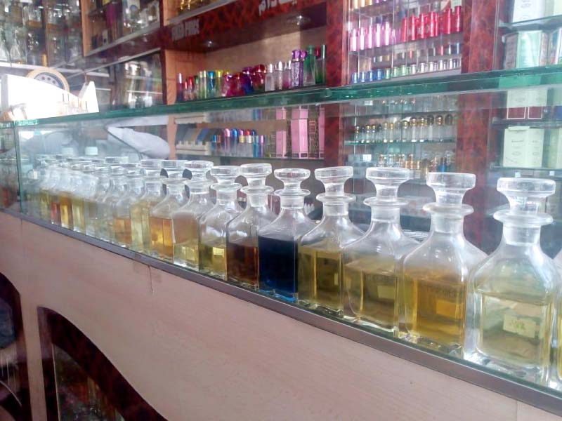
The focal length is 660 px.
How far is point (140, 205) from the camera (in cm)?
114.8
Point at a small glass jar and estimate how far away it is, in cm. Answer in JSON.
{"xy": [249, 226], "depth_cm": 92.2}
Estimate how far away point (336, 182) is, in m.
0.882
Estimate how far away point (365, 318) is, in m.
0.794
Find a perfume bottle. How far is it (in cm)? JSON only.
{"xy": [438, 271], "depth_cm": 73.1}
